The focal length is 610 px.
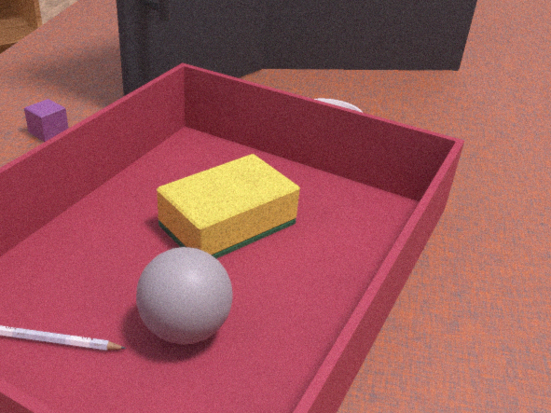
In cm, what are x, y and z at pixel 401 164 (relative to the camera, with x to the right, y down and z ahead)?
(11.8, -3.9, 58.6)

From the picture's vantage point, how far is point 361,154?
60.0 cm

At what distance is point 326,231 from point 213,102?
203 mm

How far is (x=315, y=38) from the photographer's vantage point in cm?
82.3

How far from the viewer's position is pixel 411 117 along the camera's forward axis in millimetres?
747

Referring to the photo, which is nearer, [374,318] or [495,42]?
[374,318]

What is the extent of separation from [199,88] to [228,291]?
305mm

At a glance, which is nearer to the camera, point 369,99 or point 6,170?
point 6,170

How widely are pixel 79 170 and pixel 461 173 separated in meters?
0.38

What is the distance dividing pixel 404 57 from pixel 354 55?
69 mm

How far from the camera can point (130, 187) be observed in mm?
581

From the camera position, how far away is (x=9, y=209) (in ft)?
1.58

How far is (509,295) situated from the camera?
0.50 meters

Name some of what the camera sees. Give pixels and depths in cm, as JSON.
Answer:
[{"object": "ball", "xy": [184, 295], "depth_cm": 39.0}, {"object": "sponge", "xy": [227, 206], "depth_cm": 49.9}, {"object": "pencil", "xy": [30, 335], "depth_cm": 41.6}, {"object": "block", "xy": [46, 119], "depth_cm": 63.2}]

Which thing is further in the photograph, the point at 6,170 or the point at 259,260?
the point at 259,260

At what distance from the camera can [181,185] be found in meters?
0.52

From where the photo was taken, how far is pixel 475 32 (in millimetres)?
1011

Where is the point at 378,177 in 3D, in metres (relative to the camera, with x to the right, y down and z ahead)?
(0.100, -0.028, 0.604)
